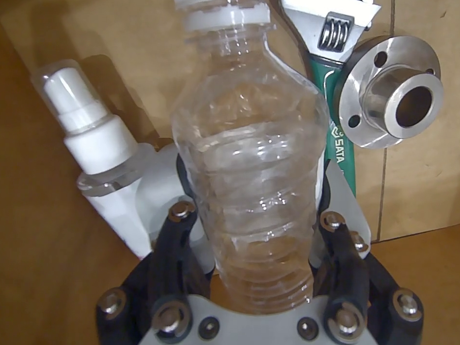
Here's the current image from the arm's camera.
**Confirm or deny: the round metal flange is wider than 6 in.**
Nope.

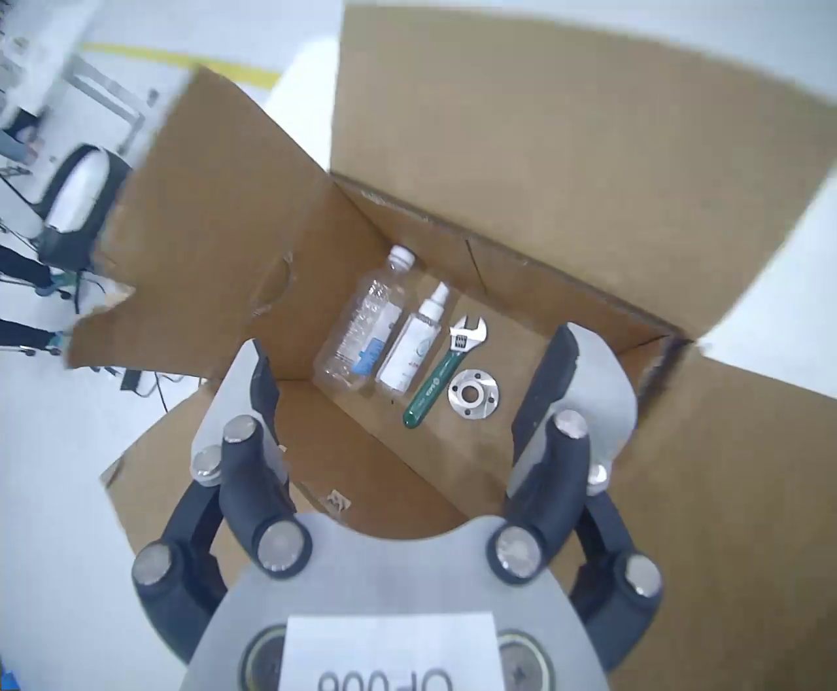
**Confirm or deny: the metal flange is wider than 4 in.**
Nope.

